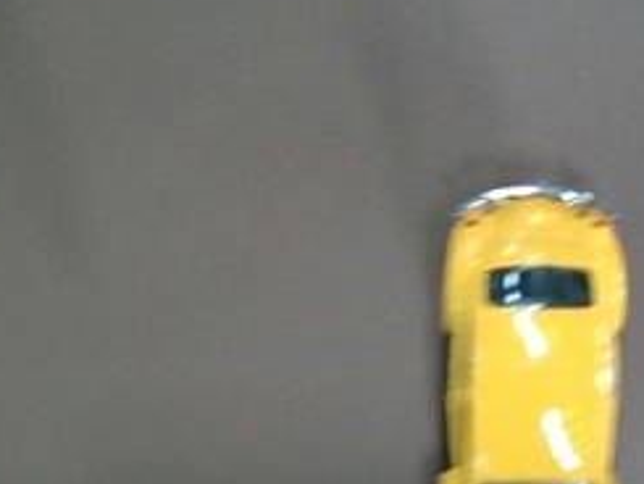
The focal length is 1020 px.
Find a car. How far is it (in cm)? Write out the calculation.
Location: (532, 393)
Edges: (444, 389), (617, 391)
Size in the image = √((617 - 444)² + (391 - 389)²) = 173 px
Actual size ≈ 4.5 cm
Depth = focal length × actual size / size in the image = 1020 × 4.5 / 173 = 26.5 cm
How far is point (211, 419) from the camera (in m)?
0.286
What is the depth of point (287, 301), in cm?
28.0
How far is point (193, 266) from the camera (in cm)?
27.9
